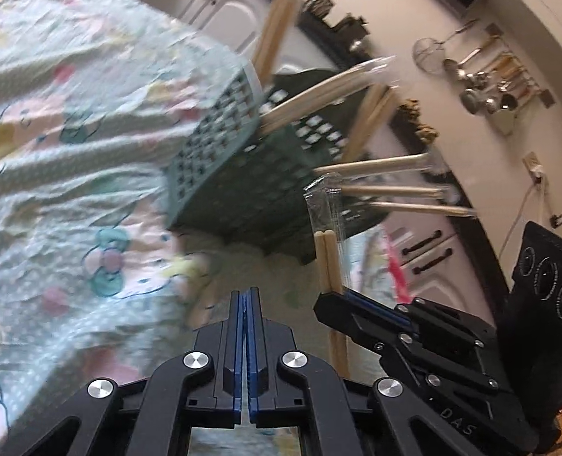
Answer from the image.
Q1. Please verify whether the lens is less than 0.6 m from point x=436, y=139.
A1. no

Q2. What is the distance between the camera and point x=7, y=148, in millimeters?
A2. approx. 138 mm

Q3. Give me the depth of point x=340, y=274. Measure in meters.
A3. approx. 0.153 m

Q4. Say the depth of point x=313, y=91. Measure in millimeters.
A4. approx. 138 mm

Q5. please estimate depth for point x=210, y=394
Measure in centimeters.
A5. approx. 6.9 cm

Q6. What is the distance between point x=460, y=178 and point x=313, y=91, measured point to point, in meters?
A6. approx. 1.273 m

